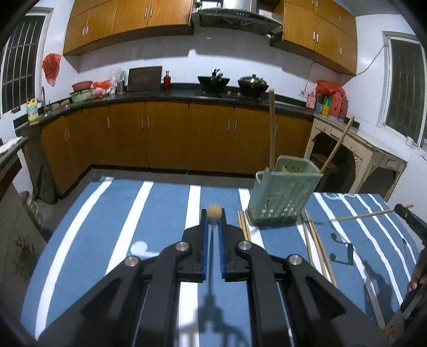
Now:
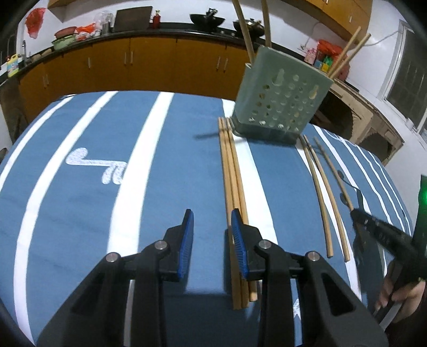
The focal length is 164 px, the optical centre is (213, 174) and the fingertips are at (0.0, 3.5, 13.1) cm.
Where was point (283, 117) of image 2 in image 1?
[284, 209]
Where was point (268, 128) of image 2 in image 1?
[274, 218]
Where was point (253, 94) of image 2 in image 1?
[262, 200]
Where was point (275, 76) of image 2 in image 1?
[276, 187]
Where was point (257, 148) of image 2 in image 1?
[266, 233]
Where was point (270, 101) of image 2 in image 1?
[274, 203]
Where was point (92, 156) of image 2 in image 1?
[152, 249]
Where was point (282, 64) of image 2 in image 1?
[281, 179]
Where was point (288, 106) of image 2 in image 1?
[287, 202]
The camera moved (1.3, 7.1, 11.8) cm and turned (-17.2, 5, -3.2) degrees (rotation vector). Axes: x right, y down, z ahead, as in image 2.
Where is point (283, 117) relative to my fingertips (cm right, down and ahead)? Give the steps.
Same point in image 1: (284, 209)
Lens distortion: too large to triangulate
Estimated depth: about 23.3 cm
Right of the camera: about 11.1 cm
Down from the camera: about -8.9 cm
Offset = (right, down, depth) - fingertips = (11.1, -8.9, 23.3) - (0.0, 3.5, 13.1) = (11.1, -12.4, 10.2) cm
Is that point where the fingertips would close? no
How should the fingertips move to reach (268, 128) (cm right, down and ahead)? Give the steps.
Same point in image 1: (274, 218)
Lens distortion: too large to triangulate
Estimated depth: about 24.9 cm
Right of the camera: about 8.9 cm
Down from the camera: about -7.4 cm
Offset = (right, down, depth) - fingertips = (8.9, -7.4, 24.9) - (0.0, 3.5, 13.1) = (8.9, -10.9, 11.8) cm
Is that point where the fingertips would close? no
